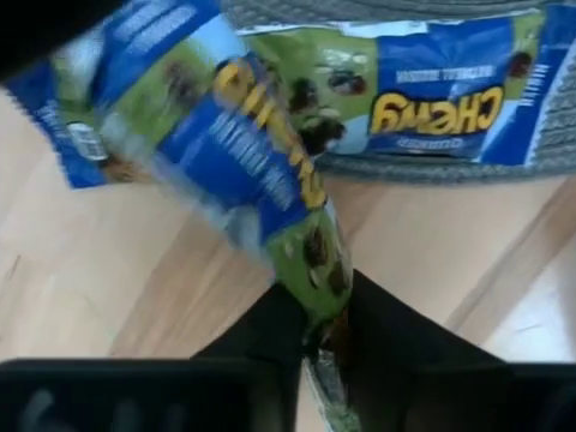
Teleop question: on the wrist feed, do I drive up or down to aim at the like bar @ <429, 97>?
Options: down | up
up
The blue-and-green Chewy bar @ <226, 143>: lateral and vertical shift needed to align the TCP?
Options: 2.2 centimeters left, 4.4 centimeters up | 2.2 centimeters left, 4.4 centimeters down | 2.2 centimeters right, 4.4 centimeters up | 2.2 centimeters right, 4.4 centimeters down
2.2 centimeters left, 4.4 centimeters up
